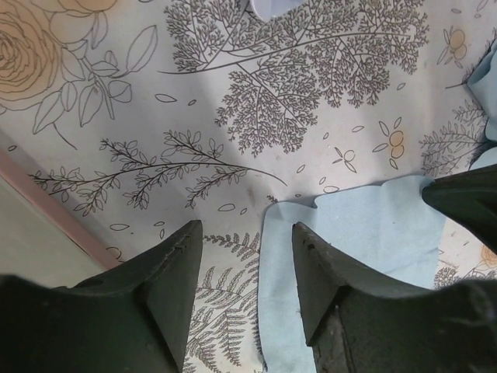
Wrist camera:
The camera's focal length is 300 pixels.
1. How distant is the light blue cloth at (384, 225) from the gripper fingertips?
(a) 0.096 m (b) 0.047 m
a
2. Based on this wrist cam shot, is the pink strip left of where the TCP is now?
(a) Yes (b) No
a
